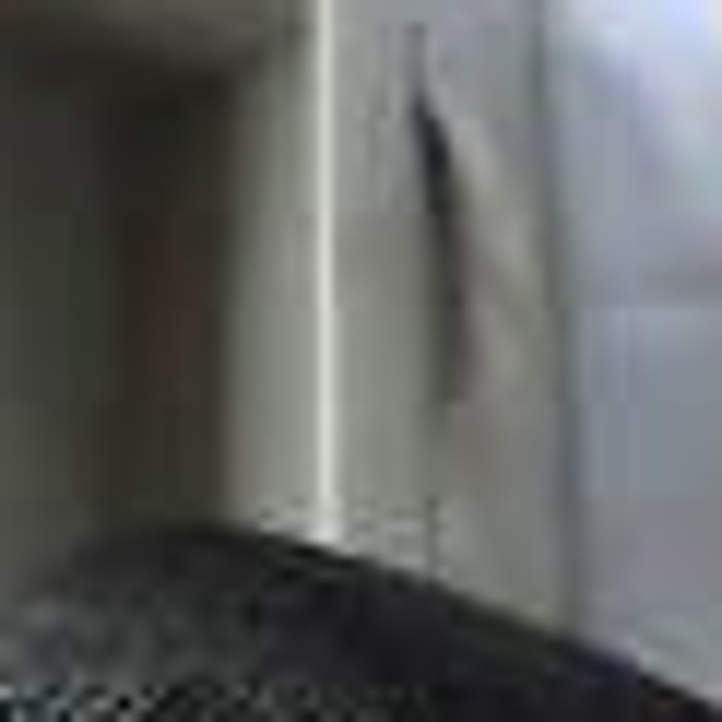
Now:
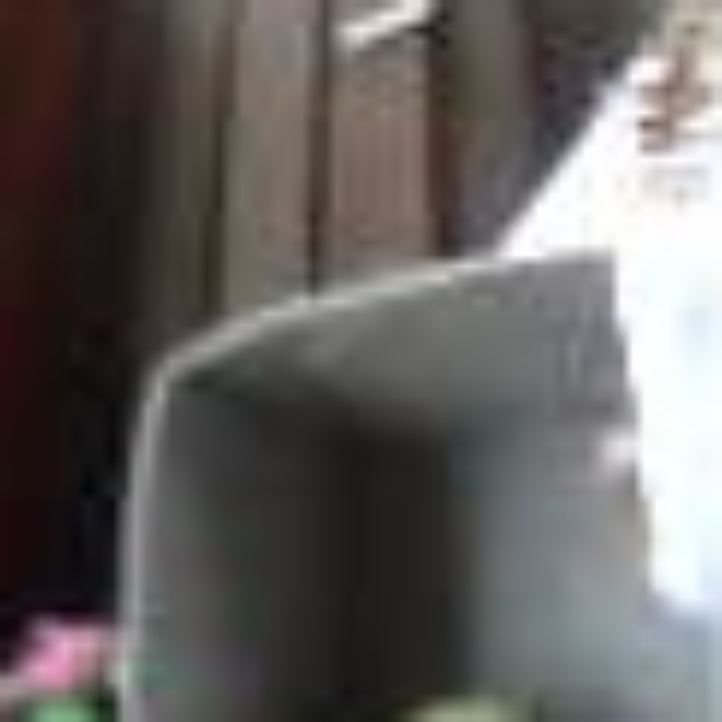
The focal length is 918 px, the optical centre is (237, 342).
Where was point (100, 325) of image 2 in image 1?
hidden
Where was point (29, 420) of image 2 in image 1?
out of view
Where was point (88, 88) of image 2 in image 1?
out of view
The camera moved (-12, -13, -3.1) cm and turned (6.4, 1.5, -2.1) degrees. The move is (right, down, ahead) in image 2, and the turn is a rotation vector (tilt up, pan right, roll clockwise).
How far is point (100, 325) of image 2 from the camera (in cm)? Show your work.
Match in image 1: hidden, so can't triangulate
Depth ≈ 121.8 cm
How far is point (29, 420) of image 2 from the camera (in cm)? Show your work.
Match in image 1: out of view, so can't triangulate
Depth ≈ 120.7 cm
